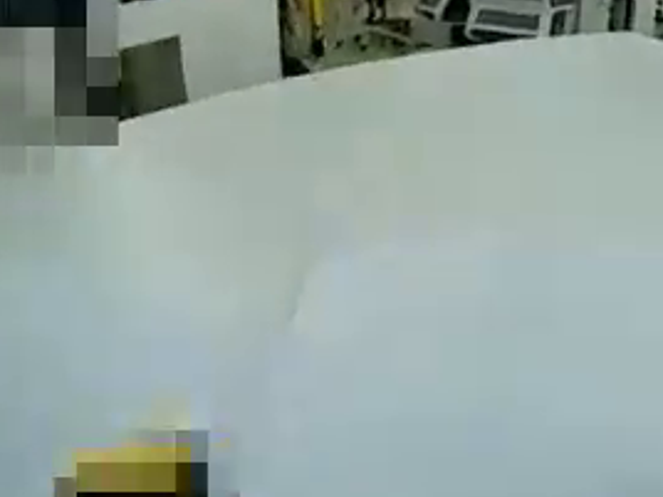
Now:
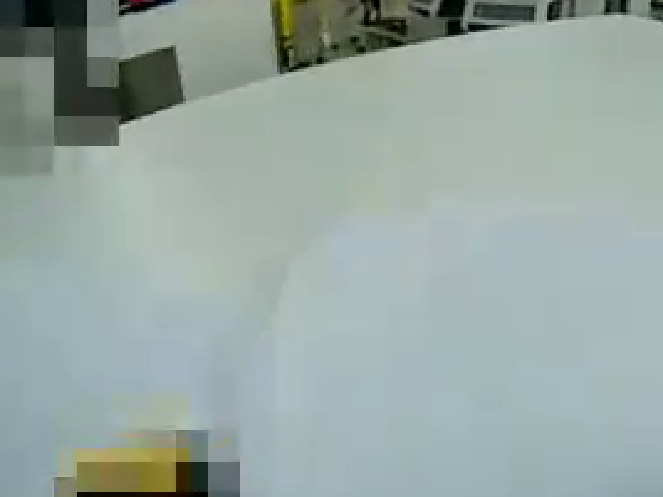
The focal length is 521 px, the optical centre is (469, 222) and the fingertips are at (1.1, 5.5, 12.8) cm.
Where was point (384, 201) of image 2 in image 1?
[397, 217]
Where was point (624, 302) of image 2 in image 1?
[630, 328]
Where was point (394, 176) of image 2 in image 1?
[407, 192]
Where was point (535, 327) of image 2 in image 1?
[545, 348]
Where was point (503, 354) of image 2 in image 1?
[515, 373]
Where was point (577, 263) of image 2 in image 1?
[584, 288]
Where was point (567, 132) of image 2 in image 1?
[575, 155]
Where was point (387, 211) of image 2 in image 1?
[400, 227]
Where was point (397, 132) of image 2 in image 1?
[408, 145]
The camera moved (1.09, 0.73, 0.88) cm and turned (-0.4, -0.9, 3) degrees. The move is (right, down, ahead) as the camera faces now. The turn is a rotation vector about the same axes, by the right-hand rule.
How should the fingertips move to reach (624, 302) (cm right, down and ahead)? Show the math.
Same point in image 1: (630, 328)
Lens distortion: too large to triangulate
Depth ≈ 17.2 cm
Right of the camera ≈ 5.3 cm
Down from the camera ≈ 2.8 cm
Offset = (right, down, depth) - fingertips = (5.3, 2.8, 17.2) - (1.1, 5.5, 12.8) = (4.2, -2.7, 4.4) cm
Between the fingers? no
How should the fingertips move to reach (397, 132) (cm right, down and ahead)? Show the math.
Same point in image 1: (408, 145)
Lens distortion: too large to triangulate
Depth ≈ 31.5 cm
Right of the camera ≈ -4.5 cm
Down from the camera ≈ -5.5 cm
Offset = (right, down, depth) - fingertips = (-4.5, -5.5, 31.5) - (1.1, 5.5, 12.8) = (-5.6, -11.0, 18.7) cm
Between the fingers? no
